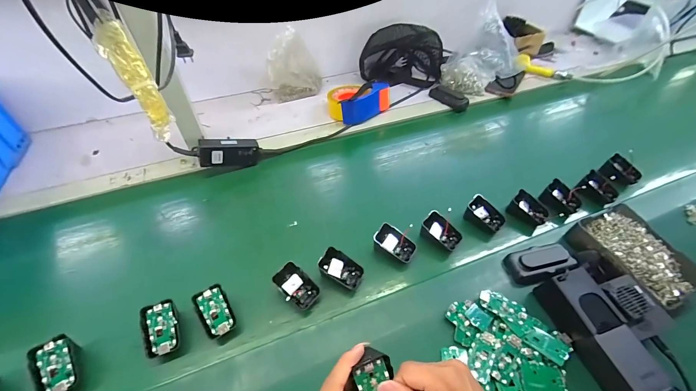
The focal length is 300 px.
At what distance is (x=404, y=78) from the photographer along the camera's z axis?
937 mm

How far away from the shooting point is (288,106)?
2.711 ft

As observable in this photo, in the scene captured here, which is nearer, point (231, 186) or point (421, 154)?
point (231, 186)

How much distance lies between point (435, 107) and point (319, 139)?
0.344 metres

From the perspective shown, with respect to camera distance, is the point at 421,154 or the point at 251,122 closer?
the point at 421,154

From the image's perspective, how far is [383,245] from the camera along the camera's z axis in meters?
0.513

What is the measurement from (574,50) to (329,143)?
3.408ft

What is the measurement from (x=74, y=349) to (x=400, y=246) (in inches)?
18.82

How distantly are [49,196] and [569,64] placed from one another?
1597 mm

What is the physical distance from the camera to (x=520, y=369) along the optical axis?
39.8 centimetres

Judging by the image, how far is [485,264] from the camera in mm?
515

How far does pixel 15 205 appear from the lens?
0.599 m

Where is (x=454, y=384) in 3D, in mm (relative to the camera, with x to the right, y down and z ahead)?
(91, 162, 261)

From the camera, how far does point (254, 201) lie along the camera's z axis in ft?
1.964

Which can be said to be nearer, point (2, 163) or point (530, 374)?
point (530, 374)

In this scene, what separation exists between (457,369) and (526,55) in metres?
0.979

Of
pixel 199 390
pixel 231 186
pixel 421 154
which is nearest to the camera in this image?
pixel 199 390

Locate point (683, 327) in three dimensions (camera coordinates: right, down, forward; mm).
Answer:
(565, 222, 513)

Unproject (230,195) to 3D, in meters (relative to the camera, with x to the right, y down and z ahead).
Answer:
(-0.236, 0.000, 0.608)

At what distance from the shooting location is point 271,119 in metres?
0.785

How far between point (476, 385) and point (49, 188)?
0.846 meters

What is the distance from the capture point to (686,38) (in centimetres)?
133.1

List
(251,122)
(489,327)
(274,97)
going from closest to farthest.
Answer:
1. (489,327)
2. (251,122)
3. (274,97)
